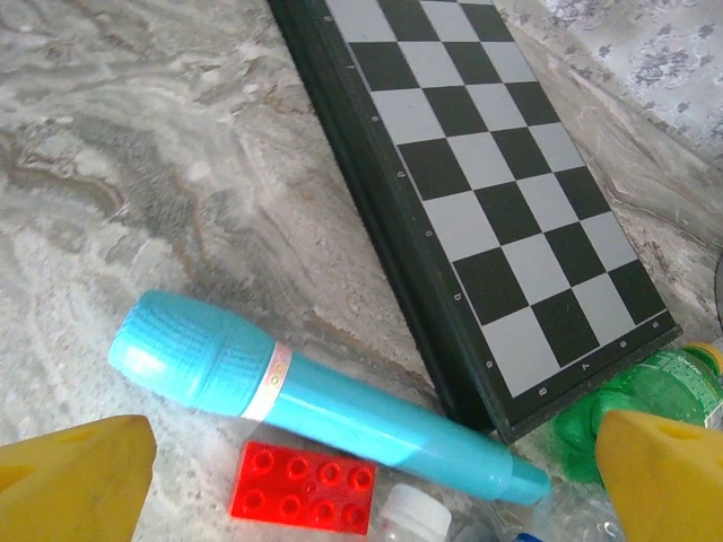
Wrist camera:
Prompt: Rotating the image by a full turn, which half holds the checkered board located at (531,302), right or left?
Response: Right.

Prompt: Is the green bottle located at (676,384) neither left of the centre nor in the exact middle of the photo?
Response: Yes.

